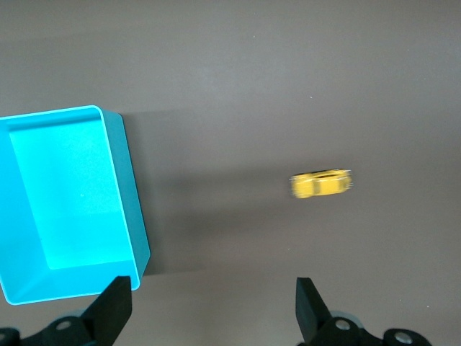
Lengthwise, the yellow beetle car comes in at around 4.5 inches.
The width across the yellow beetle car works out to 1.9 inches.
Between the yellow beetle car @ x=320, y=183 and the turquoise bin @ x=73, y=231, the distance is 20.0 inches.
The turquoise bin has a depth from the camera of 22.6 inches.
